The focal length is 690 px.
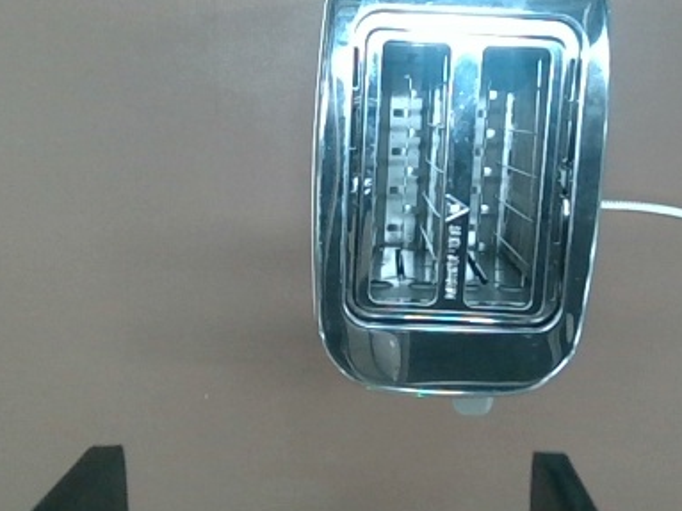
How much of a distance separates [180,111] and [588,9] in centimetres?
32.4

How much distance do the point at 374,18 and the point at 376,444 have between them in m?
0.37

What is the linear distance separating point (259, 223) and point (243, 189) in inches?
1.17

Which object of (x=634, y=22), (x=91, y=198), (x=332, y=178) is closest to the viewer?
(x=332, y=178)

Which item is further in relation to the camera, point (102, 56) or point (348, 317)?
point (102, 56)

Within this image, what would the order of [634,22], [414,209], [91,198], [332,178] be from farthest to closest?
[91,198] → [634,22] → [414,209] → [332,178]

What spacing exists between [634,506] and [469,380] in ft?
1.04

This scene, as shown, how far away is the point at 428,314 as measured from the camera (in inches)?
14.74

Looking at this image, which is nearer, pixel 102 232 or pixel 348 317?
pixel 348 317

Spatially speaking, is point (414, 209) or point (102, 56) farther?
point (102, 56)

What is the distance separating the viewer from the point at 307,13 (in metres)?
0.52

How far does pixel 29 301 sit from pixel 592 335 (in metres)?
0.46

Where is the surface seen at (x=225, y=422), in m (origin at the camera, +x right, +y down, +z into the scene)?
(-0.096, 0.140, 0.593)

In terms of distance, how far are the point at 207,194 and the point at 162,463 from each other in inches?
9.23

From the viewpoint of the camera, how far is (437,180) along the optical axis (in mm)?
371

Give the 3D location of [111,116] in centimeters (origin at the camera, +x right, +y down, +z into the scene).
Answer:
(-18.0, -10.9, 54.5)

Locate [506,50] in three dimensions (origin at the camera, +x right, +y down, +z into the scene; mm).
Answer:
(85, -106, 346)

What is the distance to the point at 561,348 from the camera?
0.38 meters

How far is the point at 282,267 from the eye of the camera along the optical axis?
562mm

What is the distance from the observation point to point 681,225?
0.54m

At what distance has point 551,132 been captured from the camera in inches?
14.04

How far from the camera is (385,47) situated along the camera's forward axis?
0.35 metres

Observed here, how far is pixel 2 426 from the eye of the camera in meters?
0.60
